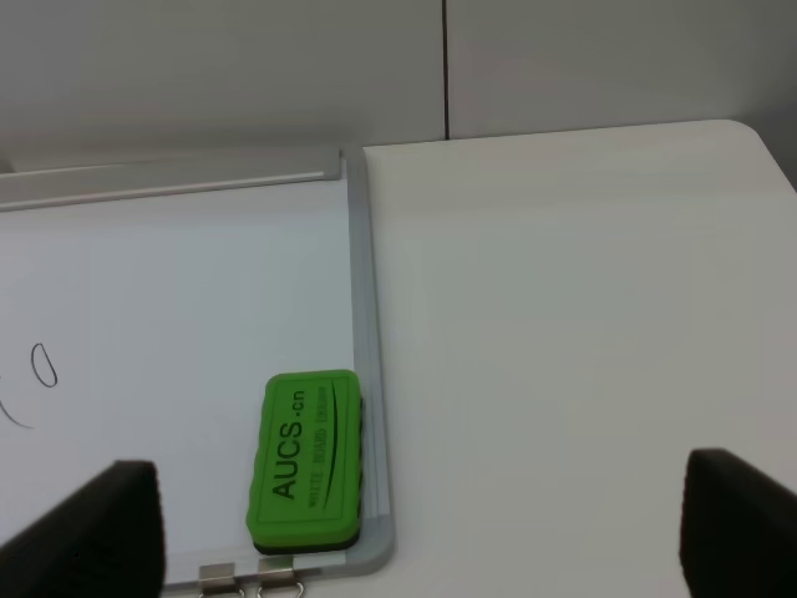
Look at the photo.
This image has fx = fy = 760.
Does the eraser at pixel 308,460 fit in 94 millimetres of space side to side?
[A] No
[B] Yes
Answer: B
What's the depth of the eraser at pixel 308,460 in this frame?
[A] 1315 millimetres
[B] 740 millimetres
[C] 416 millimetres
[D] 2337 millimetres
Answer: C
